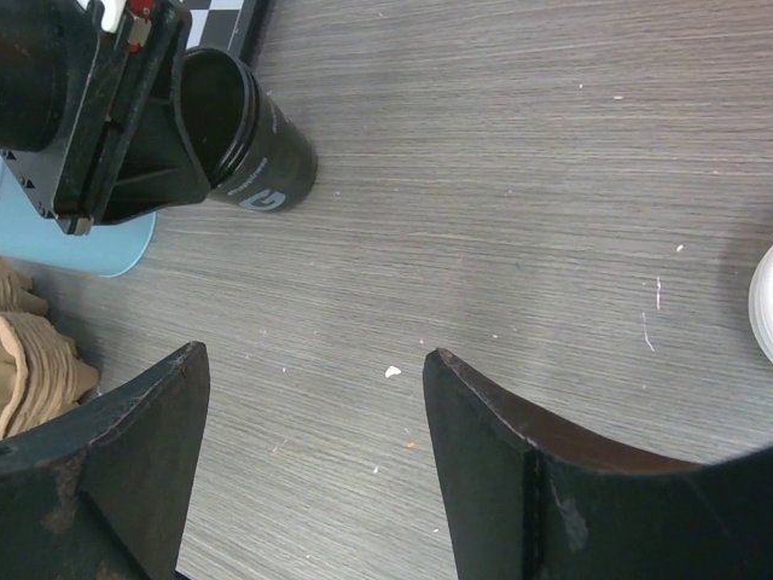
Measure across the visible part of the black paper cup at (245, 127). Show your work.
Real size ≈ 10.7 cm
Opposite edges: (218, 50), (275, 209)
Size in the image = √((275 - 218)² + (209 - 50)²) = 169 px
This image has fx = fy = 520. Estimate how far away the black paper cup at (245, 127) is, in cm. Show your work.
Distance = focal length · real size / size in the image = 520 · 10.7 / 169 = 32.9 cm
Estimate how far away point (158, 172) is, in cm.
25.3
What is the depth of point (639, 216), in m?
0.276
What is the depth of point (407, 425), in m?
0.325
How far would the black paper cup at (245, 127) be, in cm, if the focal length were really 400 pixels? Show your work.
Distance = focal length · real size / size in the image = 400 · 10.7 / 169 = 25.3 cm
